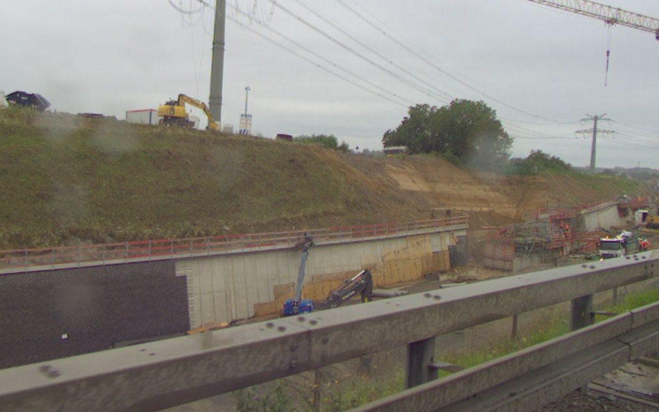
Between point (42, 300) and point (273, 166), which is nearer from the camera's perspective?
point (42, 300)

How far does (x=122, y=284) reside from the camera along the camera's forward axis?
42997mm

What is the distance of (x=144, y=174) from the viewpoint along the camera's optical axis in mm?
55516

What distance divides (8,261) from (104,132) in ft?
69.1

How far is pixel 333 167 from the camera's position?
79.2 m

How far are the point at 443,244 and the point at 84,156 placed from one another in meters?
42.1

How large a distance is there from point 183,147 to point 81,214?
740 inches

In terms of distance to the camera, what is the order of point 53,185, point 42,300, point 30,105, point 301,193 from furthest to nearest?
point 301,193
point 30,105
point 53,185
point 42,300

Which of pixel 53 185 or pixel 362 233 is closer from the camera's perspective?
pixel 53 185

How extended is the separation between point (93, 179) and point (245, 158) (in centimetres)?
2122

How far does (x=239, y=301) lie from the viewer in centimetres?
5140

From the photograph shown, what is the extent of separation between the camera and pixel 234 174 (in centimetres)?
6439

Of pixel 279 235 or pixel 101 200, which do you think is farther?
pixel 279 235

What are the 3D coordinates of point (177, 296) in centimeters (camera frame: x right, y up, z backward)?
(-1106, -640, -4643)

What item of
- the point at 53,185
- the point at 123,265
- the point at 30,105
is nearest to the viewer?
the point at 123,265

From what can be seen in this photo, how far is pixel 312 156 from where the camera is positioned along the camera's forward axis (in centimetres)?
7909

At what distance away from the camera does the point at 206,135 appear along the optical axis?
68771 millimetres

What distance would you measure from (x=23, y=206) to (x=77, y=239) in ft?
15.1

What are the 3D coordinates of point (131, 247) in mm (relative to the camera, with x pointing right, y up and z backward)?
(-13697, -2812, -43480)

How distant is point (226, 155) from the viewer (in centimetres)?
6718

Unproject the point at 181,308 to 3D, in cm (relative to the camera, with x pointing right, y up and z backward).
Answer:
(-1079, -727, -4662)

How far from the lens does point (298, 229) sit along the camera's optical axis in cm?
5683

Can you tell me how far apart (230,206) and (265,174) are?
32.0 ft
